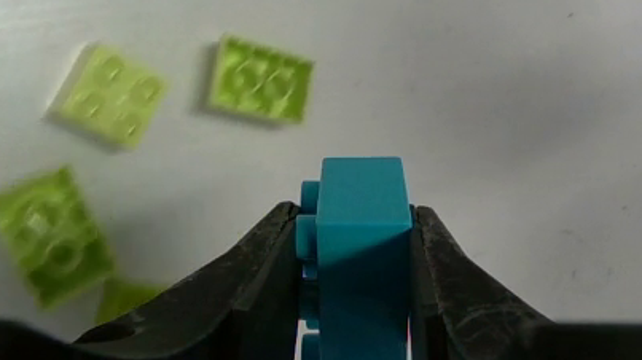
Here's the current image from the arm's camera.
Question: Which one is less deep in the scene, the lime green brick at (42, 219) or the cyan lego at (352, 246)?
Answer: cyan lego

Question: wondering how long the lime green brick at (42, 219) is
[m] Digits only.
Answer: 0.046

